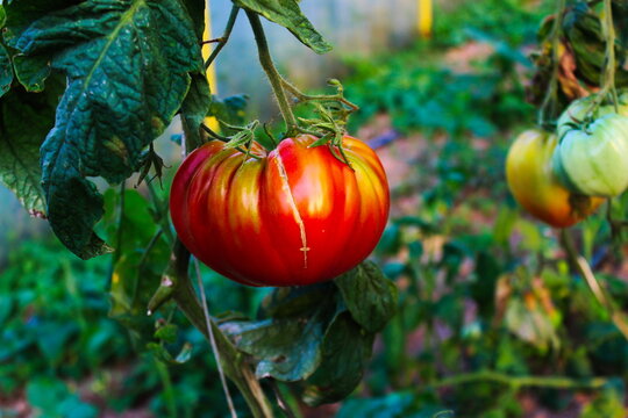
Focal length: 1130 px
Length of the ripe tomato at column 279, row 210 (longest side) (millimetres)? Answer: That's around 105 millimetres.
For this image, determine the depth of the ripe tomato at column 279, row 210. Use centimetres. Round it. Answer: 53 centimetres.
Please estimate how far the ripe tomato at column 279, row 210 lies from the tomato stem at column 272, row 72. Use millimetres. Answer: My estimate is 67 millimetres.
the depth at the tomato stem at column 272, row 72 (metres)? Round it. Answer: Depth: 0.54 metres.
